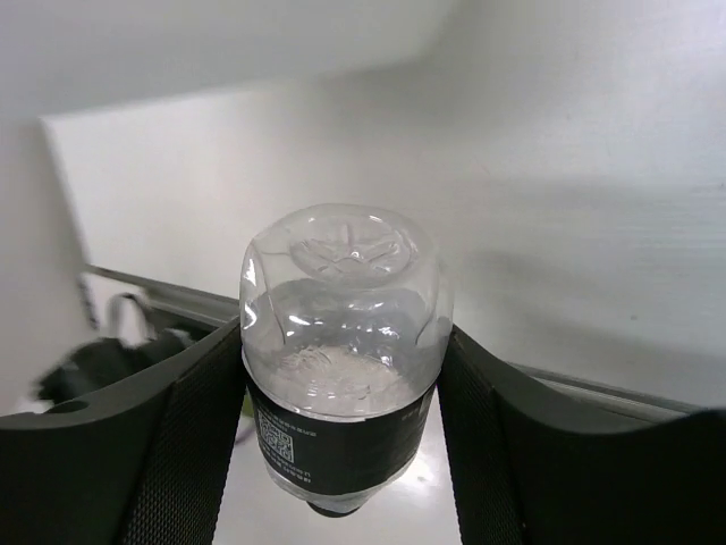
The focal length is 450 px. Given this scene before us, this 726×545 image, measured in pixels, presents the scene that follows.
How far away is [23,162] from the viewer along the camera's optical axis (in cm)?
63.8

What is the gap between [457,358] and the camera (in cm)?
11.6

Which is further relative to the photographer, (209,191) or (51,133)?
(51,133)

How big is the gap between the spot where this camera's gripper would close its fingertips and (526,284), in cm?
14.5

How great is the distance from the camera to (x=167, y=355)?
1.534 feet

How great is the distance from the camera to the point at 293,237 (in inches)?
5.42

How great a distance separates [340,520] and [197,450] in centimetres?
40.2

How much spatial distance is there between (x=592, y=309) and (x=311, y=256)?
17.2 cm

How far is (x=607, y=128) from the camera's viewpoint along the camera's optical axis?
0.673 ft

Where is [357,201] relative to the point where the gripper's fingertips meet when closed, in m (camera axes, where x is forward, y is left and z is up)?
(0.166, -0.002, 0.072)

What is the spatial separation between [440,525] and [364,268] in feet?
1.003

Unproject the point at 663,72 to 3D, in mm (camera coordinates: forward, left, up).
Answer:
(186, -127, 88)

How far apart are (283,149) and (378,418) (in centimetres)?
28.1

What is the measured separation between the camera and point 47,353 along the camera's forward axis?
69.6 cm

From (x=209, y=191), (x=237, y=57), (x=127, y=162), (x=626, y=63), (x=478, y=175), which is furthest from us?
(x=127, y=162)

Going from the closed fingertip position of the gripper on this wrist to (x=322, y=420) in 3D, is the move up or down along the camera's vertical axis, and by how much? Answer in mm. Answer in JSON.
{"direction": "down", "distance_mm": 18}

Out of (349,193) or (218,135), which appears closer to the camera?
(349,193)

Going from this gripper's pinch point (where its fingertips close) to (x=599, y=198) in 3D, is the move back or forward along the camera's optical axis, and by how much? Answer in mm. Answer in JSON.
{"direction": "forward", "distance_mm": 66}

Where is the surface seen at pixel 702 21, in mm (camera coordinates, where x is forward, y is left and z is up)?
(174, -134, 102)

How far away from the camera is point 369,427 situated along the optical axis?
113 millimetres

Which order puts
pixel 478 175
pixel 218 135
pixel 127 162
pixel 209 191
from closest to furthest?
1. pixel 478 175
2. pixel 218 135
3. pixel 209 191
4. pixel 127 162

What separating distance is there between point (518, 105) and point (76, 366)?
442mm

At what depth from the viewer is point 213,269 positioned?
47.3 cm

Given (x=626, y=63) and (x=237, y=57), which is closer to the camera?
(x=626, y=63)

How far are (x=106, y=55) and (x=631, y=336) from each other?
565mm

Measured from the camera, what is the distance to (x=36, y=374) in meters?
0.688

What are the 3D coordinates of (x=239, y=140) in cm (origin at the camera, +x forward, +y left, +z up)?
(37.9, 10.6, 11.9)
